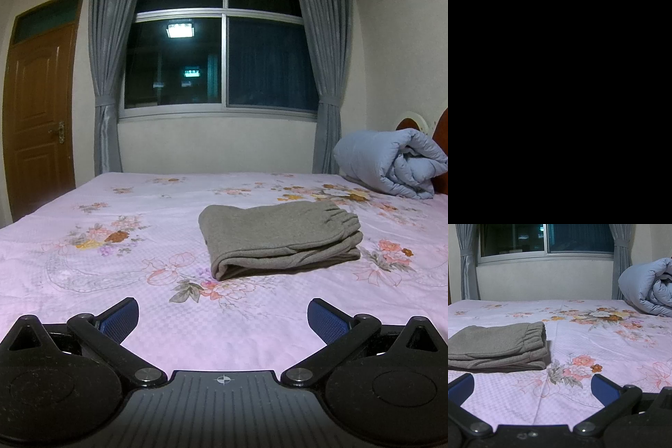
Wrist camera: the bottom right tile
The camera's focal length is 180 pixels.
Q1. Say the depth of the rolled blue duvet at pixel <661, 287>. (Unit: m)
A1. 0.86 m

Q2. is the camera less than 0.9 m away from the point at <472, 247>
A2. no

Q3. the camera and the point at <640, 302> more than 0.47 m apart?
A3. yes

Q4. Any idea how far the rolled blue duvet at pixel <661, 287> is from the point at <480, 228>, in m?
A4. 2.02 m

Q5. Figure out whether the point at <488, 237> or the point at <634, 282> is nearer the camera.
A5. the point at <634, 282>

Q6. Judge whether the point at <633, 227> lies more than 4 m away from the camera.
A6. no

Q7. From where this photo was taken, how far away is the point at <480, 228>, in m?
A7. 1.74 m

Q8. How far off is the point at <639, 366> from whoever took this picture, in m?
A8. 0.40 m

